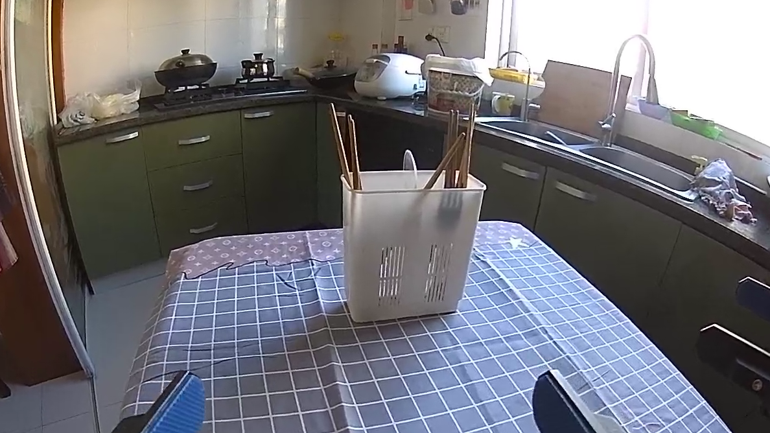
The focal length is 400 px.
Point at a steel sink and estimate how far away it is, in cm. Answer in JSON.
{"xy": [618, 152], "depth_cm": 111.7}
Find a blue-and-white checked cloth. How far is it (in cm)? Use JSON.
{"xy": [371, 424], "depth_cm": 32.4}
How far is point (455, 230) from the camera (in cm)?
40.7
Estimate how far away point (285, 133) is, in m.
1.856
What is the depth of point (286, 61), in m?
2.185
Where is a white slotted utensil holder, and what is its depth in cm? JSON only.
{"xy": [409, 248], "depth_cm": 40.6}
